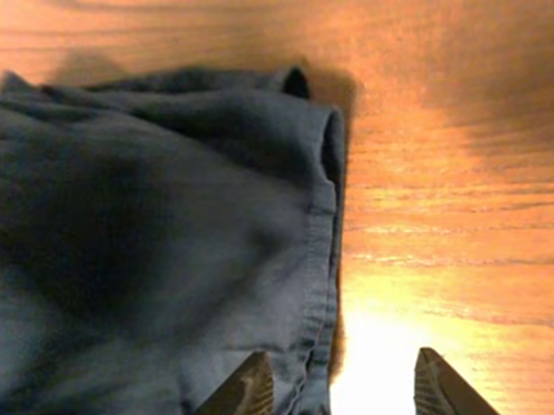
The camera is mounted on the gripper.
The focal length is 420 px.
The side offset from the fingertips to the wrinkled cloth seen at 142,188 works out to 12.6 cm to the left.
